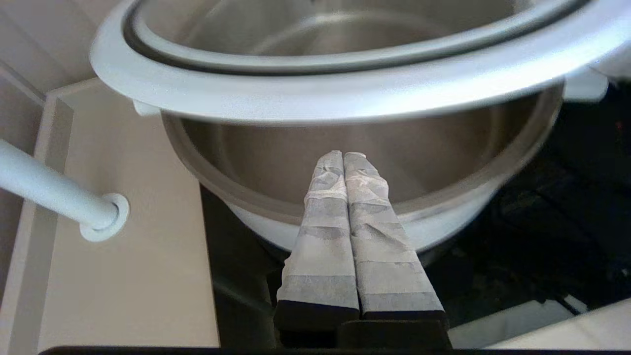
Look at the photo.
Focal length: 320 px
Distance of the surface at (x=492, y=227) from the lens in inches?
Answer:
12.2 inches
From where the camera stands, is the surface at (x=79, y=210) or the surface at (x=296, y=50) closer?
Answer:
the surface at (x=79, y=210)
Order the surface at (x=68, y=91) and the surface at (x=53, y=318) by distance to the camera: which is closest?
Answer:
the surface at (x=53, y=318)
Does the surface at (x=178, y=186) lie beyond 6 inches of the camera?
Answer:
yes
How far does the camera sit from the surface at (x=224, y=136) in inches?
Answer:
13.5 inches
